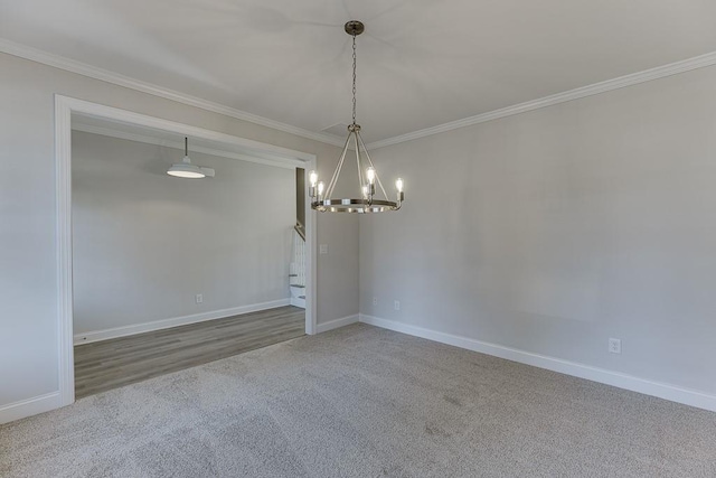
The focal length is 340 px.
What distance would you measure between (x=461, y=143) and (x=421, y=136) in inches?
23.2

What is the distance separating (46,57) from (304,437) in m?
3.34

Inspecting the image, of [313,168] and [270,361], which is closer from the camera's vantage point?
[270,361]

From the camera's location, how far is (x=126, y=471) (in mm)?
1913

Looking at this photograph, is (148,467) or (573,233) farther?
(573,233)

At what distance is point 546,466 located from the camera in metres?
1.96

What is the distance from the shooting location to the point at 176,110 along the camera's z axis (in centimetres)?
325

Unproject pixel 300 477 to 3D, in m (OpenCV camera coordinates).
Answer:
(-0.32, 1.32, 1.87)

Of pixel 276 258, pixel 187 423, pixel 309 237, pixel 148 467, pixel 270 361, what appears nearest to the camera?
pixel 148 467

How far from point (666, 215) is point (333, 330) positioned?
3.72 metres

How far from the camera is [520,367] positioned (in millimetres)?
3402

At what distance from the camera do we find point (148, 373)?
10.8ft

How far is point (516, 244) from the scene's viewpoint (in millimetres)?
3566

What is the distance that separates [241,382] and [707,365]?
3.79 meters

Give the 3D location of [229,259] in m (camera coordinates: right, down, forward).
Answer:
(-2.11, 0.33, 5.55)

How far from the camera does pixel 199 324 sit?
507 cm

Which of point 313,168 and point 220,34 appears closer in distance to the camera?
point 220,34

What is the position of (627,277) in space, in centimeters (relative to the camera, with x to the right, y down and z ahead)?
(232, 33, 291)

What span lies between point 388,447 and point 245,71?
2.99 m

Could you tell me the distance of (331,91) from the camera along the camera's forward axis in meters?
3.18

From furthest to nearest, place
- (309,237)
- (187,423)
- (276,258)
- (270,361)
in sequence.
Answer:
(276,258) > (309,237) > (270,361) > (187,423)

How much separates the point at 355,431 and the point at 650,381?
2.50 meters

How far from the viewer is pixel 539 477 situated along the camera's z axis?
1.86 metres
